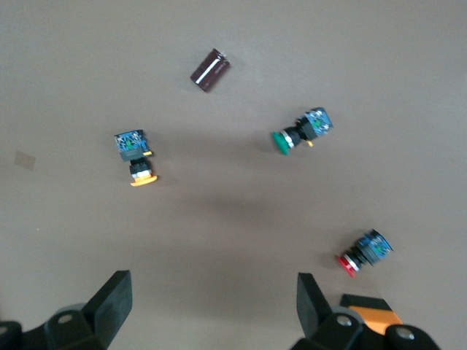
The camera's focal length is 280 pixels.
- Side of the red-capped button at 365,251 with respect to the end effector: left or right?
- right
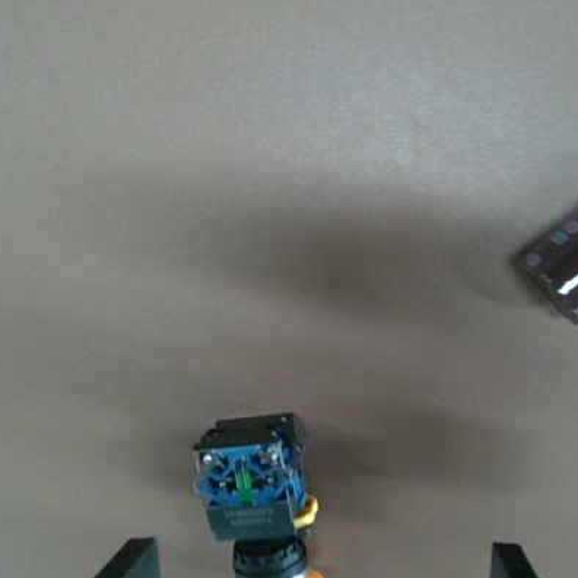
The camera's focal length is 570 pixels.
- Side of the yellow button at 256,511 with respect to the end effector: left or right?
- left
